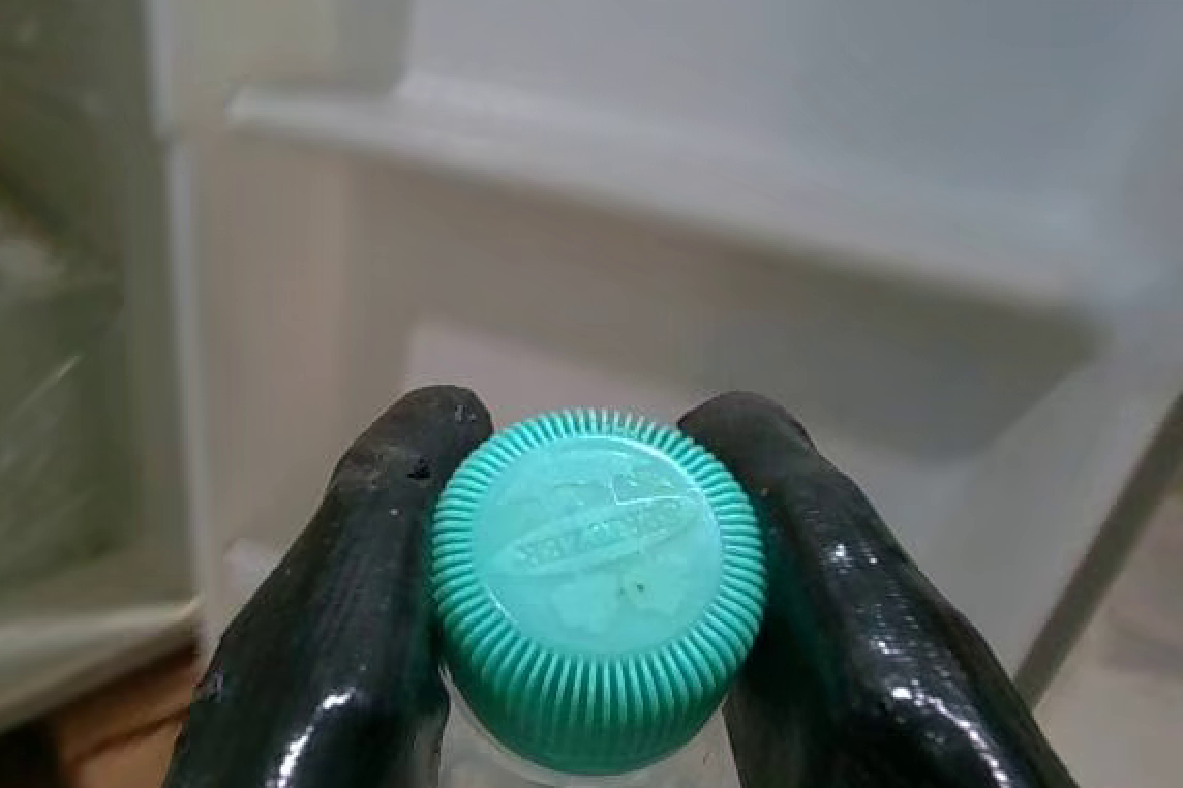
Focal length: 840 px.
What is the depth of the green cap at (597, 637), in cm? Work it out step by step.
Physical span ≈ 3.3 cm
Edges: (597, 412), (597, 772)
Span in pixels = 772 − 412 = 360 px
Depth = focal length × physical span ÷ span in pixels = 840 × 3.3 ÷ 360 = 7.7 cm
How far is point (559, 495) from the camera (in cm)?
7.7
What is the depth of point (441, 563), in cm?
7.3
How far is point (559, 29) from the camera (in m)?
0.316
